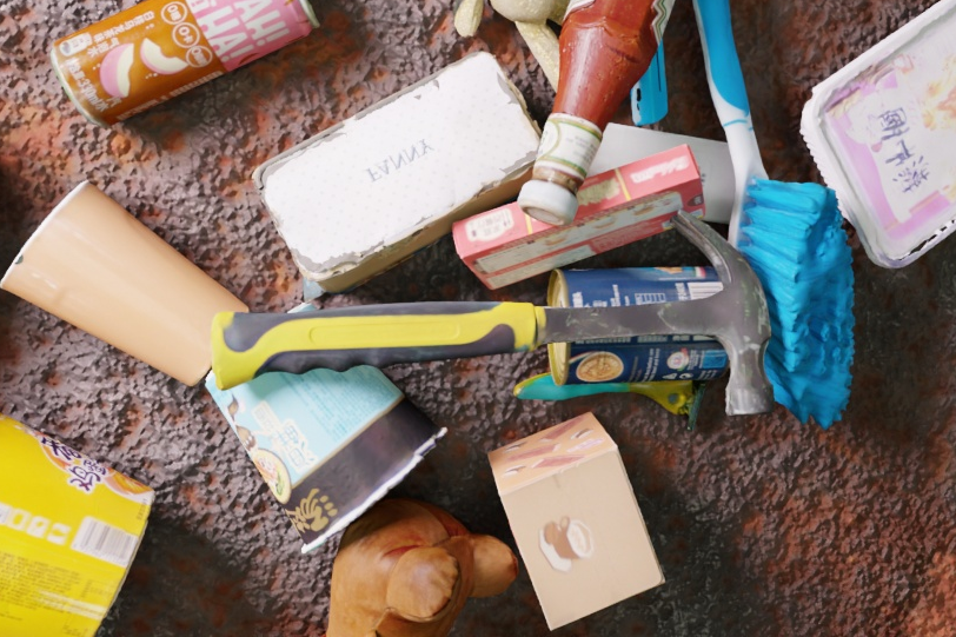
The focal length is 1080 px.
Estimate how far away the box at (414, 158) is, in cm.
67.0
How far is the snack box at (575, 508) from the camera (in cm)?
69.0
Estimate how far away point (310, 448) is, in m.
0.604
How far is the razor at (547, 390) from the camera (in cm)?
72.5
